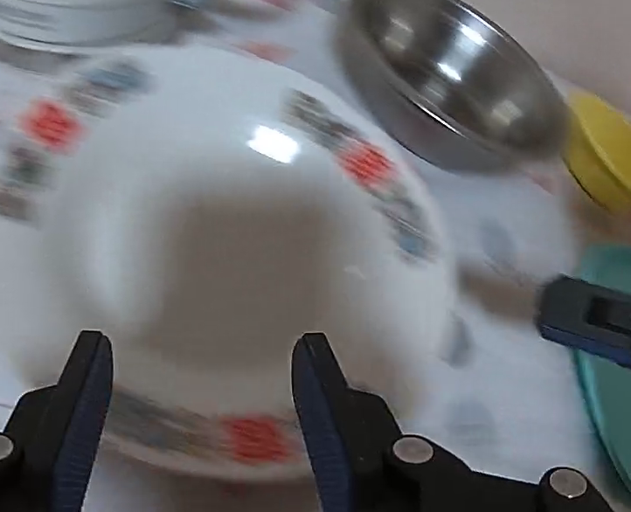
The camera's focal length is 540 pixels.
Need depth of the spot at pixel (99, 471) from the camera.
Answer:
15.6 centimetres.
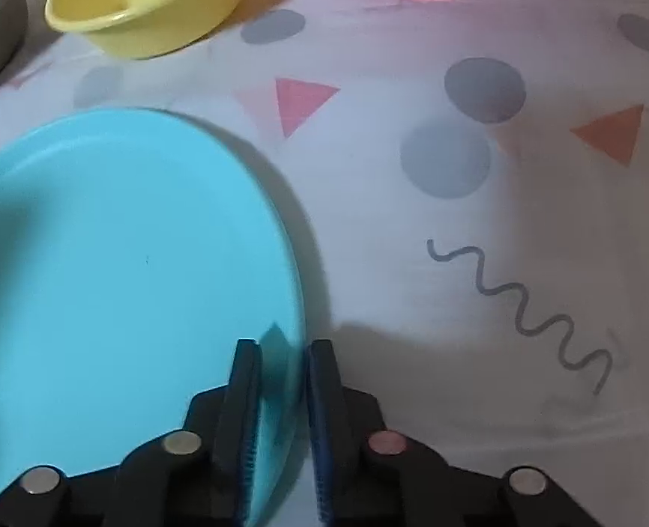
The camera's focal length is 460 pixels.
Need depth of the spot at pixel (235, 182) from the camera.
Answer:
14.9 centimetres.
